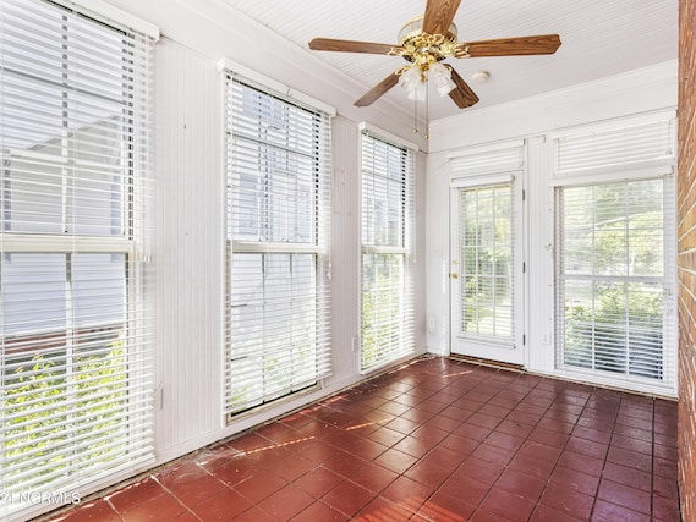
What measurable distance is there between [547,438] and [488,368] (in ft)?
5.23

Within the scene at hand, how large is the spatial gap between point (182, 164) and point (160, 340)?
1085mm

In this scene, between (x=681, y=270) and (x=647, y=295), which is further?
(x=647, y=295)

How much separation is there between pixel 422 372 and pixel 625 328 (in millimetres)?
1997

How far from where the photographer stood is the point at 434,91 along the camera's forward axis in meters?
3.78

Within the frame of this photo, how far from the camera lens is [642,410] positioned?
299 centimetres

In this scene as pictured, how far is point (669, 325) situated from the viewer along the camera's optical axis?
324 cm

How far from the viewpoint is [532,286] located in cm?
395

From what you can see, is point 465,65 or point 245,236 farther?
point 465,65

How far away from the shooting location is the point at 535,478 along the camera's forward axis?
2.11 meters

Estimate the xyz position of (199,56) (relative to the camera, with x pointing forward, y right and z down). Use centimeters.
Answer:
(246, -95, -132)

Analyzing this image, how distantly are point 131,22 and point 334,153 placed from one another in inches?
67.7

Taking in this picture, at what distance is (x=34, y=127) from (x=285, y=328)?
1.91 meters

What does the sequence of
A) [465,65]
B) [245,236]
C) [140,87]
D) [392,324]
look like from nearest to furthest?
1. [140,87]
2. [245,236]
3. [465,65]
4. [392,324]

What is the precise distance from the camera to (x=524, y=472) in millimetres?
2172

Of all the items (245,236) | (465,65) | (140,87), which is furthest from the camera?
(465,65)

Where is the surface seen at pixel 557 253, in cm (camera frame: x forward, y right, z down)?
(383, 219, -8)

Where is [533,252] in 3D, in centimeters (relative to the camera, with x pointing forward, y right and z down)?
(394, 199, -9)

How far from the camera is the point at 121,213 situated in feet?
7.04

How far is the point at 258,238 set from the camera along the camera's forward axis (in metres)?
2.80

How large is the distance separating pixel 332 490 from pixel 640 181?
3683 mm

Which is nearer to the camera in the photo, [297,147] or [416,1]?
[416,1]

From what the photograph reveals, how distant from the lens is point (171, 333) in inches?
91.4
